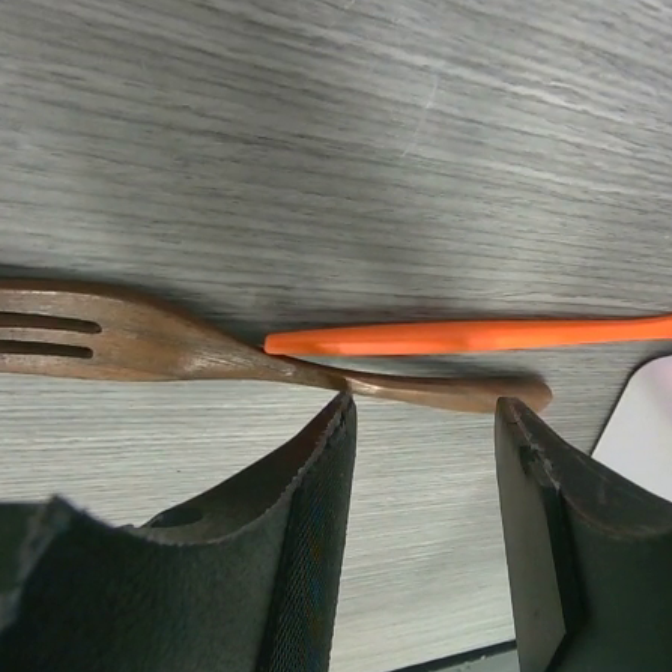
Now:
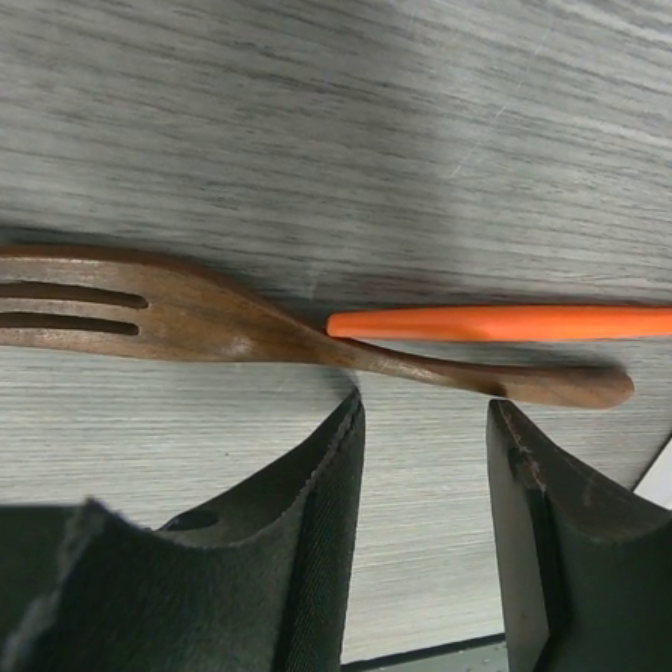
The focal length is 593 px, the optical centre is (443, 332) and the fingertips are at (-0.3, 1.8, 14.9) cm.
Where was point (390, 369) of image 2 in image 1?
[325, 383]
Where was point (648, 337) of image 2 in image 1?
[560, 347]
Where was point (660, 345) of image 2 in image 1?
[573, 354]
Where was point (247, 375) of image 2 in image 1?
[193, 393]
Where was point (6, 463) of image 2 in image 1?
out of view
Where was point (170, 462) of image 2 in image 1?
[125, 480]
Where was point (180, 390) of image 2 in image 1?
[132, 409]
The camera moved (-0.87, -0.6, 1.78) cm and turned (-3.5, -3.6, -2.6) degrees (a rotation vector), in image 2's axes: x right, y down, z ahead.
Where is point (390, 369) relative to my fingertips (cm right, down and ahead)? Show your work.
In image 1: (325, 383)
Lens distortion: small
Corrected for the turn = (325, 383) rotated by (3.5, 3.6, 2.6) degrees = (362, 342)
Disparity in x = 362 - 390 = -28 px
Pixels from centre = 362 - 443 = -81 px
Depth = (focal length * move right - pixels from centre * move ahead) / disparity = (593 * (-0.87) - (-81) * 1.78) / (-28) = (-515.91 - (-144.18)) / (-28) = -371.73 / (-28) = 13.3 cm
Right of the camera = (x - centre x) * depth / focal length = (390 - 443) * 13.3 / 593 = -1.2 cm
Down from the camera = (y - centre y) * depth / focal length = (369 - 332) * 13.3 / 593 = 0.8 cm
Offset = (right, down, depth) - fingertips = (-1.2, 0.8, 13.3) - (-0.3, 1.8, 14.9) = (-0.9, -1.0, -1.6) cm
Would closing now pinch that exact spot? no
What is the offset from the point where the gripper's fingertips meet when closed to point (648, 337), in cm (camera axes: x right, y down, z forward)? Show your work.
In image 1: (560, 347)
Lens distortion: small
Corrected for the turn = (560, 347) rotated by (3.5, 3.6, 2.6) degrees = (599, 317)
Disparity in x = 599 - 648 = -49 px
Pixels from centre = 599 - 443 = 156 px
Depth = (focal length * move right - pixels from centre * move ahead) / disparity = (593 * (-0.87) - 156 * 1.78) / (-49) = (-515.91 - 277.68) / (-49) = -793.59 / (-49) = 16.2 cm
Right of the camera = (x - centre x) * depth / focal length = (648 - 443) * 16.2 / 593 = 5.6 cm
Down from the camera = (y - centre y) * depth / focal length = (337 - 332) * 16.2 / 593 = 0.1 cm
Offset = (right, down, depth) - fingertips = (5.6, 0.1, 16.2) - (-0.3, 1.8, 14.9) = (5.9, -1.7, 1.3) cm
Would closing now pinch that exact spot? no
